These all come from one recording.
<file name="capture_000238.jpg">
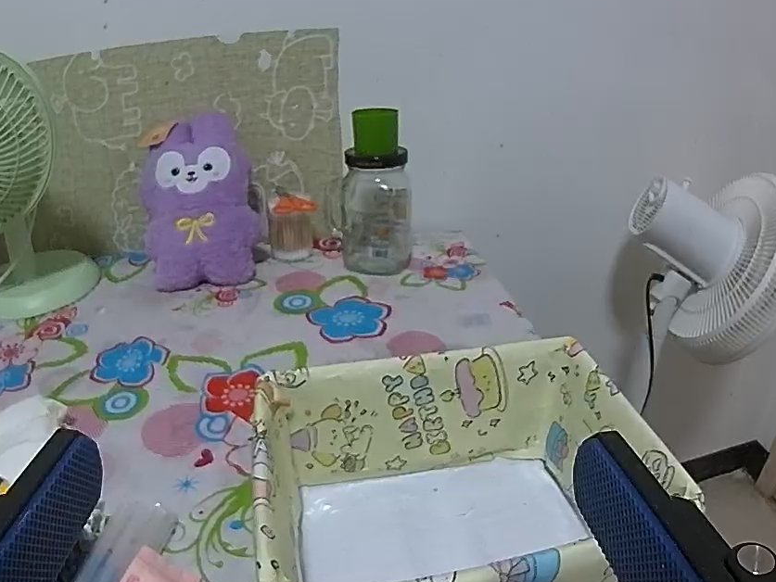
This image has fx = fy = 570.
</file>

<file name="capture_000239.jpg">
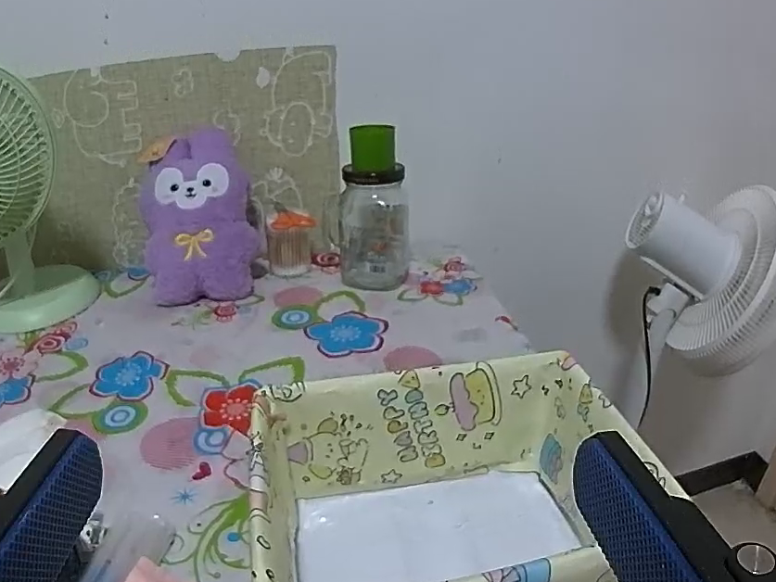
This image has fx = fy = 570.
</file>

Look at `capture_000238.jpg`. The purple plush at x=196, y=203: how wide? About 13.1 centimetres
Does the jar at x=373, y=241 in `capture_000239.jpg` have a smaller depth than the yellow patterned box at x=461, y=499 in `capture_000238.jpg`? No
